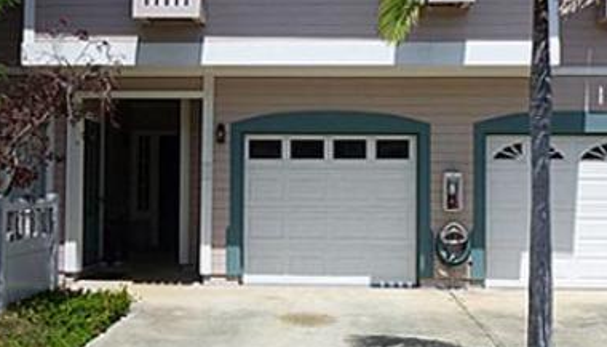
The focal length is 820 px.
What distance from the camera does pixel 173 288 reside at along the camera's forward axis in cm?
1259

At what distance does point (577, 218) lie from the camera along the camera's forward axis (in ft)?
42.4

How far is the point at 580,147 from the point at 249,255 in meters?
5.38

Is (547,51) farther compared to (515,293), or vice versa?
(515,293)

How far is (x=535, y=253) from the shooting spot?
6.96m

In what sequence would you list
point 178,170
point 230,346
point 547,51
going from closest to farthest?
point 547,51, point 230,346, point 178,170

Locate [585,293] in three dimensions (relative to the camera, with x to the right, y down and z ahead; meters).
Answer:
(4.22, 1.79, 12.64)

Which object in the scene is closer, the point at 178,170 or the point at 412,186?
the point at 412,186

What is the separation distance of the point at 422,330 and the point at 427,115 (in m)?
4.23

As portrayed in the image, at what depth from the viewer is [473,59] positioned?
468 inches

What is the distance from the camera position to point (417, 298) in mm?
12013

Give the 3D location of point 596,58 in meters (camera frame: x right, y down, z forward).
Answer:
(4.44, -1.75, 12.74)

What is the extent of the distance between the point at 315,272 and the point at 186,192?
10.7 ft

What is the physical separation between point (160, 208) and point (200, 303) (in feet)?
21.4

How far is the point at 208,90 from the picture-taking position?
42.4ft

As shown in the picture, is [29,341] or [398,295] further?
[398,295]

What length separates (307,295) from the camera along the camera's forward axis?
1222 cm

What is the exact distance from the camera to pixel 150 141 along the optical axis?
1733cm

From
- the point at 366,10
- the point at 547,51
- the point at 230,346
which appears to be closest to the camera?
the point at 547,51

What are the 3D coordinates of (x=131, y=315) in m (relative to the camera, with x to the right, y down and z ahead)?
(-2.17, 1.79, 10.33)

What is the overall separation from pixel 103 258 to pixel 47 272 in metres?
3.94

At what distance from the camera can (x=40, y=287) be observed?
1080 centimetres

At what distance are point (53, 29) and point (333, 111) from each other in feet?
14.5
